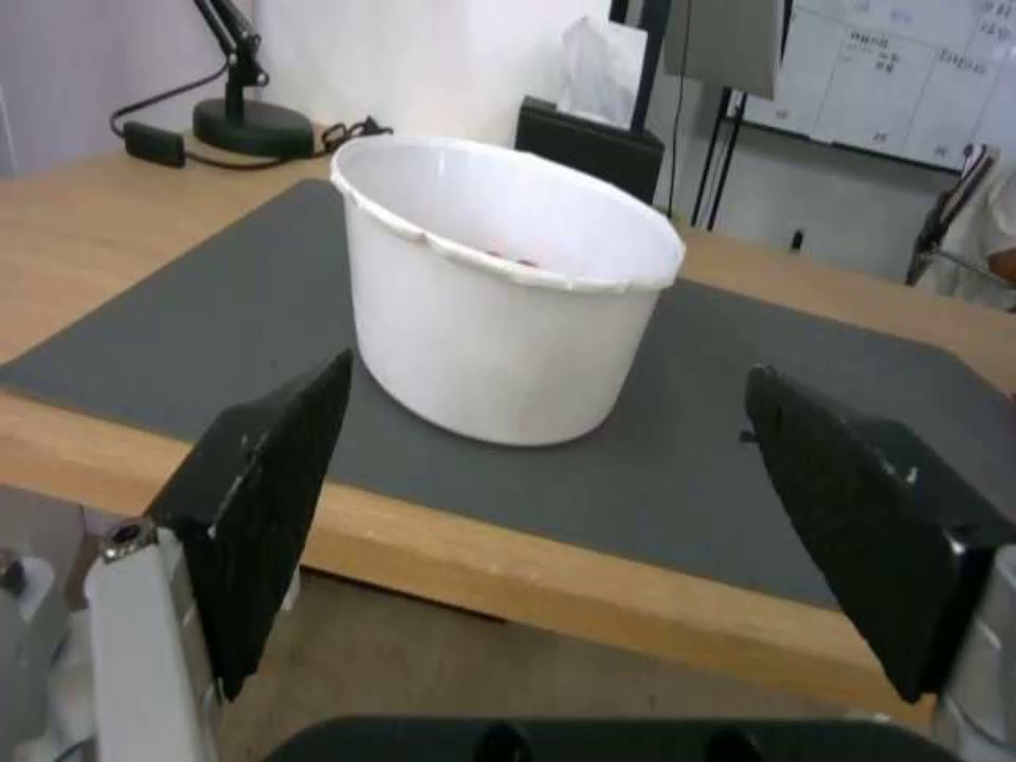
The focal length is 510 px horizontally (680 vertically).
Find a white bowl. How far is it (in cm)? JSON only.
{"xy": [496, 298], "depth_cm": 25.5}
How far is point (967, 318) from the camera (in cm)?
76.7
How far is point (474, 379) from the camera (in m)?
0.28
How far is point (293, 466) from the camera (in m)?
0.10
